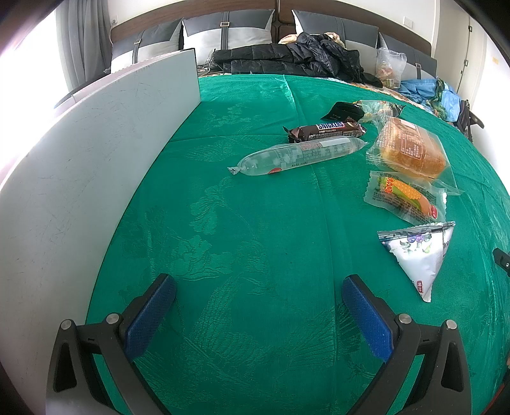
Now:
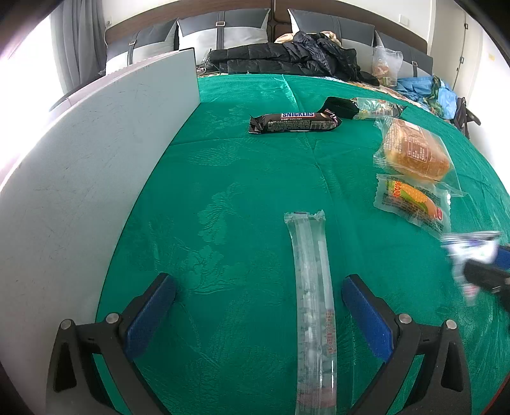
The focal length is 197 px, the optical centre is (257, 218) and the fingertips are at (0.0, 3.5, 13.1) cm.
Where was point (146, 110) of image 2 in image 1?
[147, 108]
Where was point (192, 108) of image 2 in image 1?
[192, 106]
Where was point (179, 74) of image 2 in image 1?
[179, 74]
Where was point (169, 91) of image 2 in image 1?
[170, 90]
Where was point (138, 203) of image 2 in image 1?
[136, 195]
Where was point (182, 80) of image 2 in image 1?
[182, 80]
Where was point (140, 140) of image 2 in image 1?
[140, 136]
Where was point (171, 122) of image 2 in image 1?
[171, 120]
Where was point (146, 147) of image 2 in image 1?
[145, 143]
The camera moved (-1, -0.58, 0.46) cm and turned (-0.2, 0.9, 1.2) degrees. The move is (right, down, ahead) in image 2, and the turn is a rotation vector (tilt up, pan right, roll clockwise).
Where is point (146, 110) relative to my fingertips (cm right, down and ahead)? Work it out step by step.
In image 1: (147, 108)
Lens distortion: too large to triangulate
Depth ≈ 13.8 cm
Right of the camera ≈ -10.1 cm
Down from the camera ≈ -9.8 cm
From the fingertips = (right, down, depth) − fingertips = (-10.1, -9.8, 13.8) − (0.0, 3.5, 13.1) = (-10.1, -13.3, 0.7) cm
Would closing now pinch that exact spot? no
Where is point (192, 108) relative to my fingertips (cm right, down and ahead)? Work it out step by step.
In image 1: (192, 106)
Lens distortion: too large to triangulate
Depth ≈ 24.0 cm
Right of the camera ≈ -9.4 cm
Down from the camera ≈ -15.9 cm
From the fingertips = (right, down, depth) − fingertips = (-9.4, -15.9, 24.0) − (0.0, 3.5, 13.1) = (-9.4, -19.4, 10.9) cm
Would closing now pinch that exact spot? no
